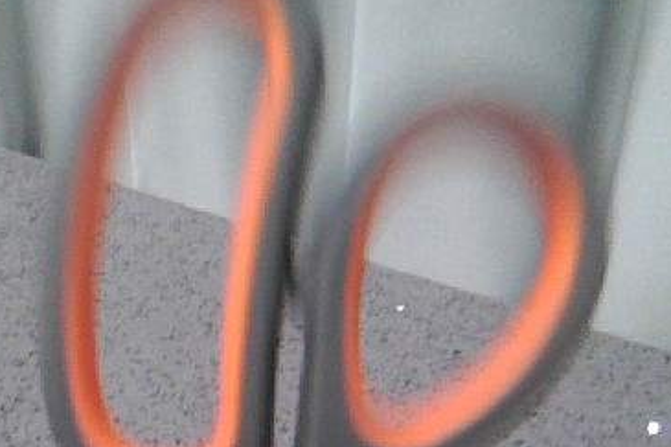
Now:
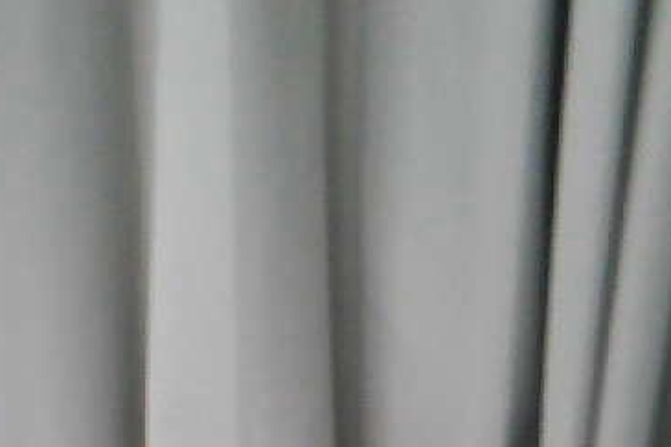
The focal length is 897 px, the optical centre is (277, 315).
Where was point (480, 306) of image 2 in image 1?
out of view
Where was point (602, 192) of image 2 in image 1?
out of view
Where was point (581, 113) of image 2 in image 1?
out of view
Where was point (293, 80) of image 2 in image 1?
out of view
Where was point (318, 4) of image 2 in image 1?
out of view
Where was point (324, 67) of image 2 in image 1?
out of view
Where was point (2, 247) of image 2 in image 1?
out of view
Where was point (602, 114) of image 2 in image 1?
out of view
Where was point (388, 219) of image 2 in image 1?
out of view
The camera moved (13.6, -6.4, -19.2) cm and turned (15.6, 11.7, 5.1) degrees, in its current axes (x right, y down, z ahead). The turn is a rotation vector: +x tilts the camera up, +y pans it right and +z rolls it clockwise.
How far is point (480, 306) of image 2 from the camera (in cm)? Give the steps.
In image 1: out of view, so can't triangulate
Depth ≈ 50.2 cm
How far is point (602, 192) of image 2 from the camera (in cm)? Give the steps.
In image 1: out of view, so can't triangulate
Depth ≈ 44.2 cm
